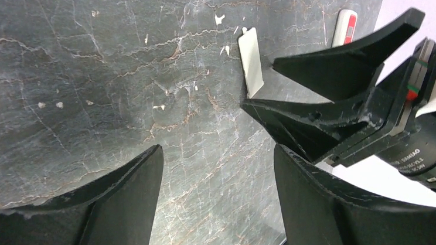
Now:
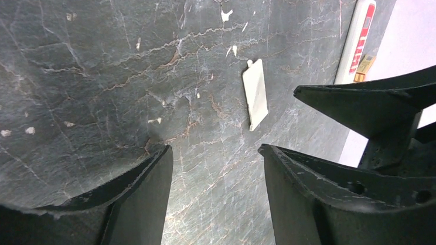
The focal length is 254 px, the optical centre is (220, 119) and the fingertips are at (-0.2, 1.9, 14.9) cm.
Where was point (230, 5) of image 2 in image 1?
[222, 10]
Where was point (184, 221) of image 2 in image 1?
[184, 207]
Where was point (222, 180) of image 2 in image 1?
[219, 171]
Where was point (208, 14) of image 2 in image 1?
[203, 17]
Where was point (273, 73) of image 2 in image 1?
[263, 73]
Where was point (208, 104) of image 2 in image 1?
[205, 96]
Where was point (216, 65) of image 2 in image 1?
[211, 62]
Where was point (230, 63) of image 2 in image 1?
[223, 61]
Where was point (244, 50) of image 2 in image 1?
[236, 50]
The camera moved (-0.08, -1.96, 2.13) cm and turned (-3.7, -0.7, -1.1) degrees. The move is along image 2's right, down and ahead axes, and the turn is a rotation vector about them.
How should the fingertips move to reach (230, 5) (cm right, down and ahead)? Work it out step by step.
In image 1: (222, 10)
Lens distortion: small
Corrected for the turn = (222, 10) rotated by (3.7, 0.7, 1.1) degrees = (228, -10)
Disparity in y = -10 - 5 = -15 px
Pixels from centre = -10 - 119 = -129 px
Depth = (focal length * move down - pixels from centre * move ahead) / disparity = (254 * (-1.96) - (-129) * 2.13) / (-15) = (-497.84 - (-274.77)) / (-15) = -223.07 / (-15) = 14.9 cm
Right of the camera = (x - centre x) * depth / focal length = (230 - 220) * 14.9 / 254 = 0.6 cm
Down from the camera = (y - centre y) * depth / focal length = (5 - 119) * 14.9 / 254 = -6.7 cm
From the fingertips = (right, down, depth) - fingertips = (0.6, -6.7, 14.9) - (-0.2, 1.9, 14.9) = (0.8, -8.6, 0.0) cm
Would the fingertips close on that exact spot? no
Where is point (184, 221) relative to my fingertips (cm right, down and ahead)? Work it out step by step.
In image 1: (184, 207)
Lens distortion: small
Corrected for the turn = (184, 207) rotated by (3.7, 0.7, 1.1) degrees = (186, 188)
Disparity in y = 188 - 221 = -33 px
Pixels from centre = 188 - 119 = 69 px
Depth = (focal length * move down - pixels from centre * move ahead) / disparity = (254 * (-1.96) - 69 * 2.13) / (-33) = (-497.84 - 146.97) / (-33) = -644.81 / (-33) = 19.5 cm
Right of the camera = (x - centre x) * depth / focal length = (184 - 220) * 19.5 / 254 = -2.8 cm
Down from the camera = (y - centre y) * depth / focal length = (221 - 119) * 19.5 / 254 = 7.8 cm
From the fingertips = (right, down, depth) - fingertips = (-2.8, 7.8, 19.5) - (-0.2, 1.9, 14.9) = (-2.6, 5.9, 4.6) cm
Would the fingertips close on that exact spot? no
